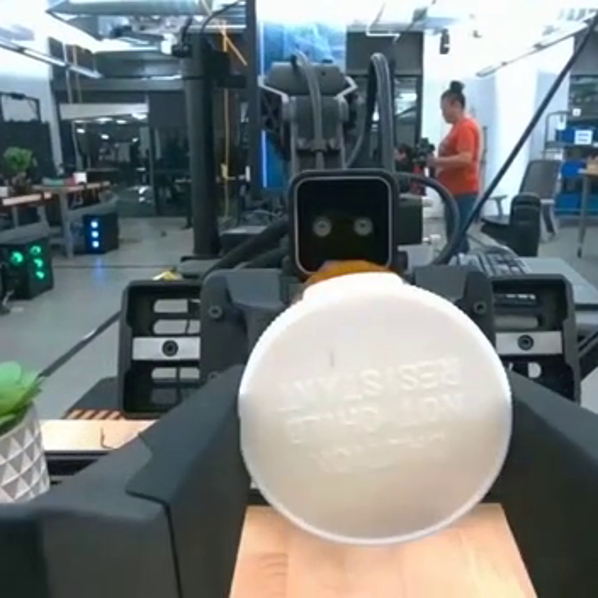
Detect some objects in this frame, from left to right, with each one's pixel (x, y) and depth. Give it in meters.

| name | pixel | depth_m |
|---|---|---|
| potted succulent plant | [17, 162] | 4.855 |
| black computer tower | [99, 231] | 5.636 |
| wooden workbench | [479, 556] | 0.468 |
| blue plastic bin | [566, 203] | 5.600 |
| blue plastic bin | [571, 170] | 5.514 |

